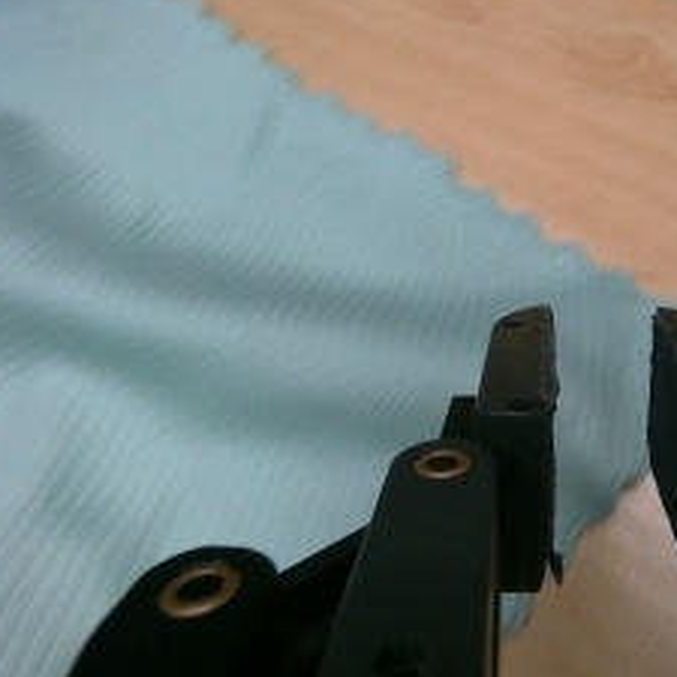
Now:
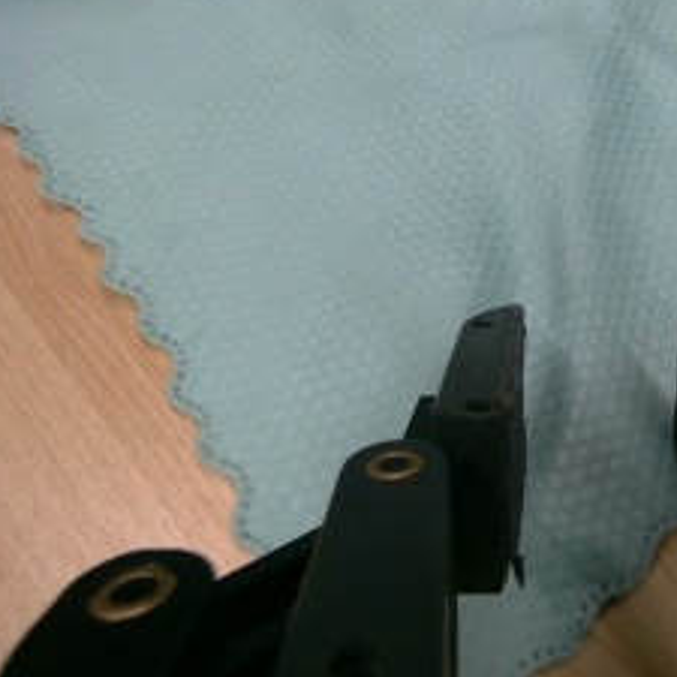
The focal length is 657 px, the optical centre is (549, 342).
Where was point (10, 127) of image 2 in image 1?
out of view
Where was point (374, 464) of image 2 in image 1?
on the gripper
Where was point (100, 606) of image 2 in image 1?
on the gripper
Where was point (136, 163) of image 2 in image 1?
out of view
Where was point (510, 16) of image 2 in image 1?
out of view
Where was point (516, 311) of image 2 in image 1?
on the gripper
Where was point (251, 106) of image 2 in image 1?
out of view
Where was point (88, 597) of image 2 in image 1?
on the gripper
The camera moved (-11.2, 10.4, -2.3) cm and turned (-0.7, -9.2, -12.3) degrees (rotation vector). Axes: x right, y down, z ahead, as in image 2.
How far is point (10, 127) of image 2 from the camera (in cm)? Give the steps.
In image 1: out of view, so can't triangulate
Depth by eye ≈ 14.2 cm
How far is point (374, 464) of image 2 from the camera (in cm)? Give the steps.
In image 1: it moves with the camera, so can't triangulate
Depth by eye ≈ 6.9 cm
